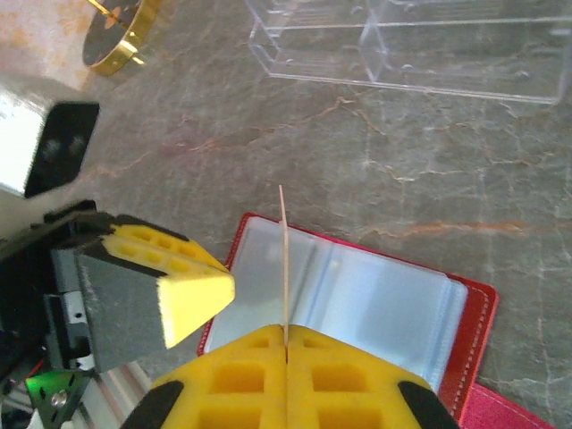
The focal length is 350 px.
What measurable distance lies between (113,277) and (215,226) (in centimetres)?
12.7

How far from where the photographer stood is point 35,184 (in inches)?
5.44

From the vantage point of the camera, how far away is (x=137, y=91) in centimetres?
41.5

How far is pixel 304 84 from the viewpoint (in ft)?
0.846

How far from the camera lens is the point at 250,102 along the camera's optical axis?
287mm

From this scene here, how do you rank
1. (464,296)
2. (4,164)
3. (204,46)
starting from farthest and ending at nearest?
(204,46), (464,296), (4,164)

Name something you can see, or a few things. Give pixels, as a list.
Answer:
- gold credit card (286, 259)

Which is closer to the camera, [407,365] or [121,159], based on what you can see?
[407,365]

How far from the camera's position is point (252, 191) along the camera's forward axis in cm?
25.7

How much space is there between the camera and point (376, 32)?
23.2 cm

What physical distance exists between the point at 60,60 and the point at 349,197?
0.581 meters

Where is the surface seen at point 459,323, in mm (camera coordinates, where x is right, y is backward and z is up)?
(75, -152, -49)

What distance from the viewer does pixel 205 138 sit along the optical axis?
31.0cm

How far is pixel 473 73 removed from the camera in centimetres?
18.7

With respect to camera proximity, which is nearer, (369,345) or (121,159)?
(369,345)

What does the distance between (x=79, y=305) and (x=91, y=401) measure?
20.6cm

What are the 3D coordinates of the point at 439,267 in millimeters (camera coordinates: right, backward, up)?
(73, -170, -27)

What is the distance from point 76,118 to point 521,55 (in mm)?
213
